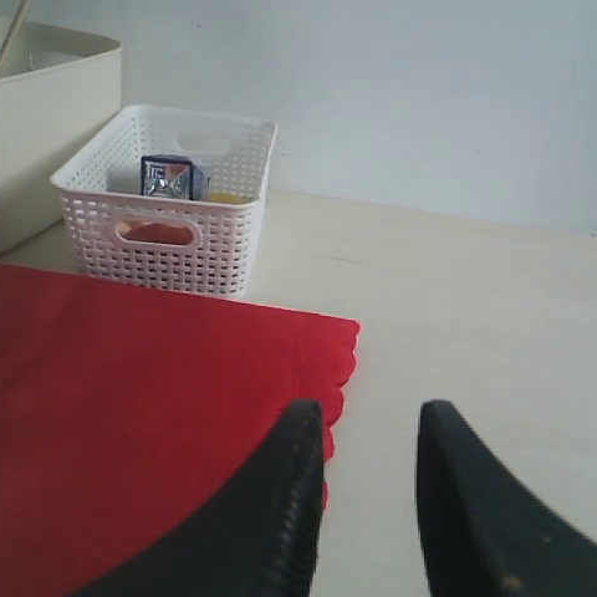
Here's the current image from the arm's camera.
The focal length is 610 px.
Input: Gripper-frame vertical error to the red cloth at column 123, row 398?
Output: down by 5.0in
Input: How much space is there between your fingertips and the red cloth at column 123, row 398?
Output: ~11.7in
